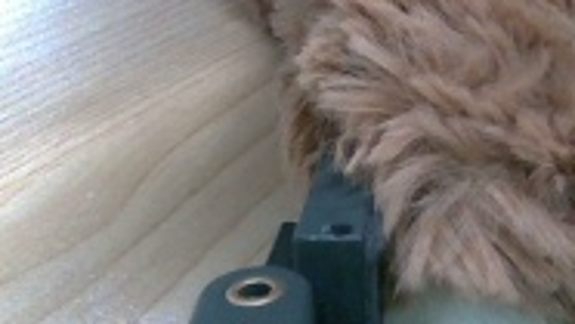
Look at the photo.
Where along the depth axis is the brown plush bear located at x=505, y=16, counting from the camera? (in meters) 0.08m
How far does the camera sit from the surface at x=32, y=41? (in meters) 0.17m
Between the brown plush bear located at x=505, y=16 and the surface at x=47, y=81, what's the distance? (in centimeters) 11cm
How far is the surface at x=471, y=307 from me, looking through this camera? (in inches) 3in
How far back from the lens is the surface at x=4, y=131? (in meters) 0.15m
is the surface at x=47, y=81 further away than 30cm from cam nope
